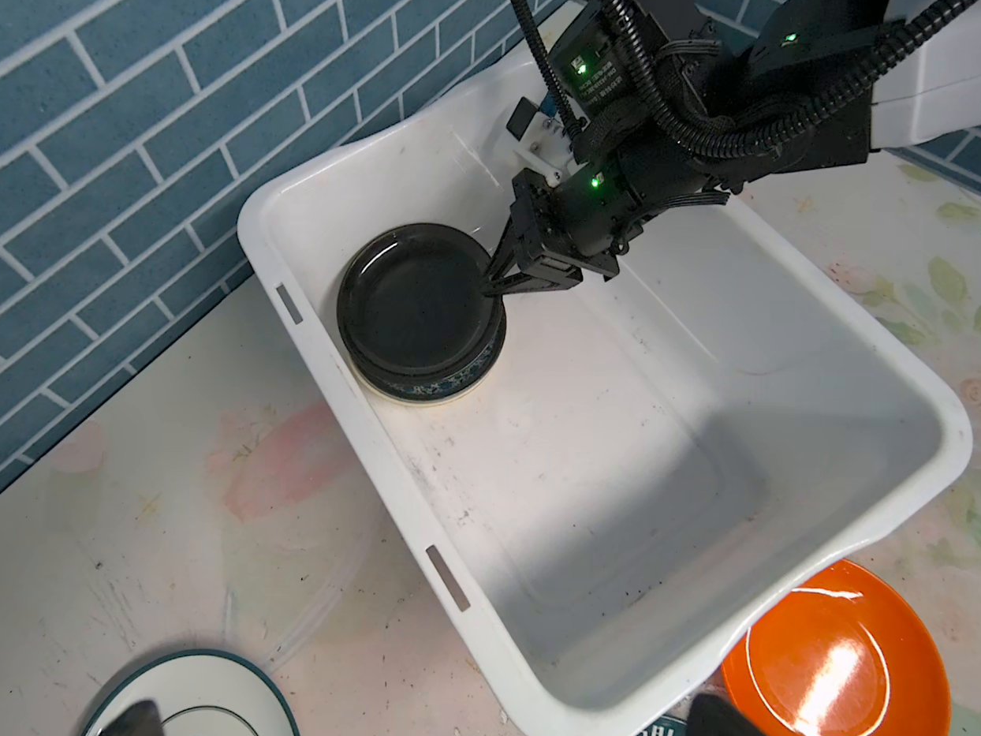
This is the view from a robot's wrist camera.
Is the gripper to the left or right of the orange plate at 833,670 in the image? left
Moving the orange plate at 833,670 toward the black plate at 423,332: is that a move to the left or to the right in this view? left
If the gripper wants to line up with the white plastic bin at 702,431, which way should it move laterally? right
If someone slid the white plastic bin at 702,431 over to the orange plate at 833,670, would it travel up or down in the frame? down
